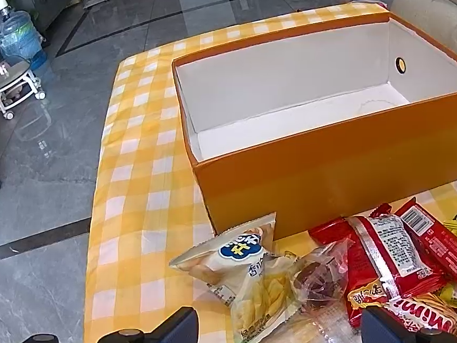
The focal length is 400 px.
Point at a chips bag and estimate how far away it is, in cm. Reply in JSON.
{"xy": [237, 264], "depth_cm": 29.1}
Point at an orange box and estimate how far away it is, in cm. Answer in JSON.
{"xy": [290, 92], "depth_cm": 50.6}
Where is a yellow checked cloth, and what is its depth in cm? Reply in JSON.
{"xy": [149, 214], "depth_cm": 42.2}
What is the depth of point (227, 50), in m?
0.44
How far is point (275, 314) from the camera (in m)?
0.31
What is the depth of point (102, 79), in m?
1.64
